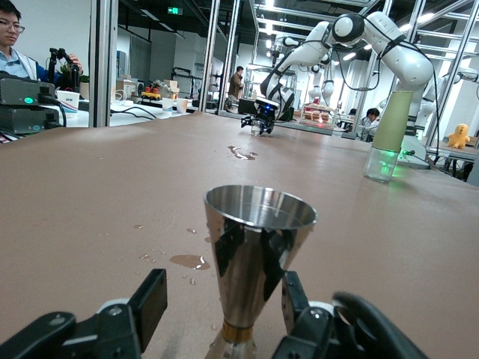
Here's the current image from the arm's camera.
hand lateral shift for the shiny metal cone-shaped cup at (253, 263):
right: 0.015 metres
